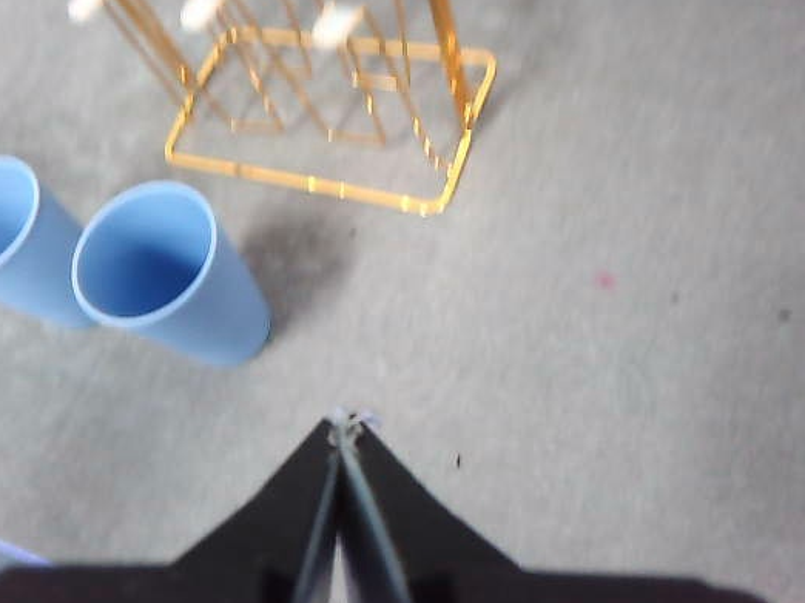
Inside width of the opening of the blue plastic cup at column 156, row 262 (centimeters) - 7.7 cm
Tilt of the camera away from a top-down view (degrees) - 26 deg
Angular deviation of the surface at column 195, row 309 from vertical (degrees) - 4 deg
